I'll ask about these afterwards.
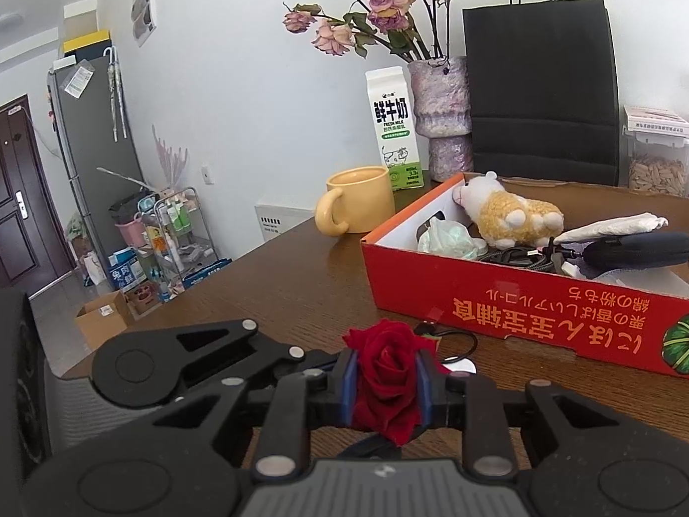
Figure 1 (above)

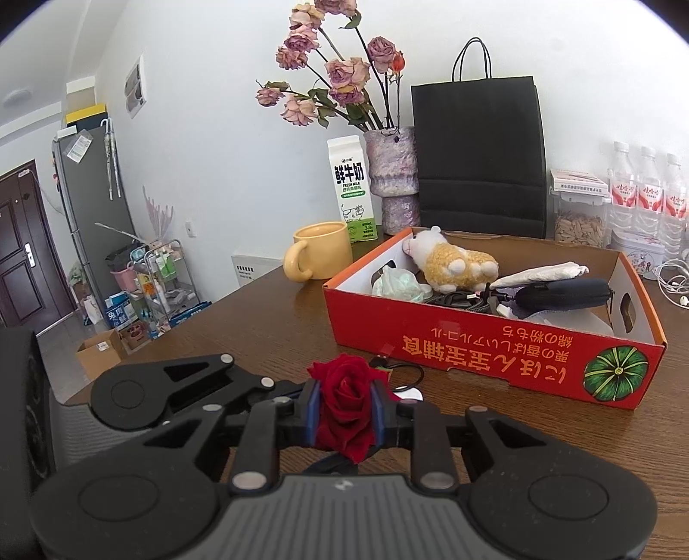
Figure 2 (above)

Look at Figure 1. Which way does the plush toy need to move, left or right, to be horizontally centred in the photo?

left

